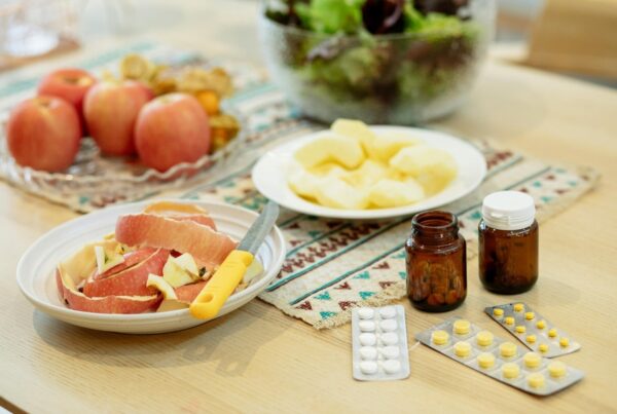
the blister pack of pill at pixel (498, 356) actual length - 4.1 inches
distance from camera to the blister pack of pill at pixel (498, 356) - 36.9 inches
